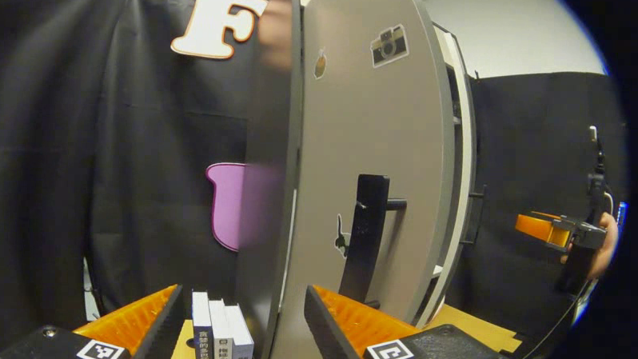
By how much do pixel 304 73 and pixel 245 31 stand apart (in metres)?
0.455

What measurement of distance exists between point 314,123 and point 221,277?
2.032 feet

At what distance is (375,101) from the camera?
0.236 m

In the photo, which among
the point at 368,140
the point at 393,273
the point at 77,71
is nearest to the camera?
the point at 393,273

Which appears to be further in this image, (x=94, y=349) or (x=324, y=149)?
(x=324, y=149)

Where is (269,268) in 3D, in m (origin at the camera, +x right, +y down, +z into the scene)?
(-0.079, 0.173, 0.409)

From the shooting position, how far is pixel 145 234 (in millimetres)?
570

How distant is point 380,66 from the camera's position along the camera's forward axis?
0.224 m

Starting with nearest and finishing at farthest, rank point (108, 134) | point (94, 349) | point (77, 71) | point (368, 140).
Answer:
1. point (94, 349)
2. point (368, 140)
3. point (77, 71)
4. point (108, 134)

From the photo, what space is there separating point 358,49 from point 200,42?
1.890ft

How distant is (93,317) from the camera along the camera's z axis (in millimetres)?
419

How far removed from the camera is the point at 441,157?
0.166 metres

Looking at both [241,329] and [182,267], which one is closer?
[241,329]

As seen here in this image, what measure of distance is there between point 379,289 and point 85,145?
0.649m

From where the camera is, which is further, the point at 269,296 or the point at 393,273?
the point at 269,296

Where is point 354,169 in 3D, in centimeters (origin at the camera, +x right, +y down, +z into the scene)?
(3.8, -1.2, 26.5)

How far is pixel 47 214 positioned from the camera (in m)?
0.260

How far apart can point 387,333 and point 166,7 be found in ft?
3.117

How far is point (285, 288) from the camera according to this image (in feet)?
1.300

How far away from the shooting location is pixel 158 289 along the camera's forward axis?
1.931ft

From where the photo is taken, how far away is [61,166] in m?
0.307

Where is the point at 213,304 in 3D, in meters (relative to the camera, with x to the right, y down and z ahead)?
(-0.223, 0.332, 0.487)

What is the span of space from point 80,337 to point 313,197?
313 mm
